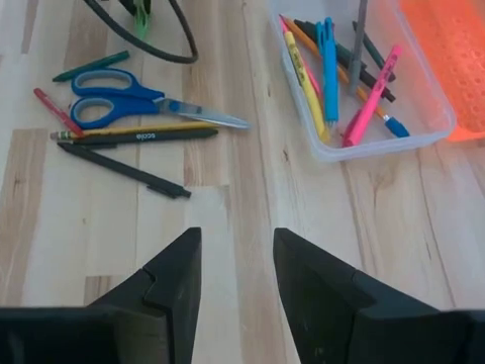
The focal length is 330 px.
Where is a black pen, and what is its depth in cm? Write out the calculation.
Pixel: (162, 186)
Opposite edges: (58, 144), (189, 197)
Span in the image = √((189 - 58)² + (197 - 144)²) = 141 px
Actual span ≈ 14.3 cm
Distance = focal length · actual span / span in the image = 330 · 14.3 / 141 = 33.5 cm
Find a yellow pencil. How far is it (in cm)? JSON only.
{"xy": [61, 135], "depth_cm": 33.1}
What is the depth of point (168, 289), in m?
0.07
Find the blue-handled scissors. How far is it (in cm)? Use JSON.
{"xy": [135, 100], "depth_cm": 34.4}
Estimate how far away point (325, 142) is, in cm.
32.3
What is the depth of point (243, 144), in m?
0.33
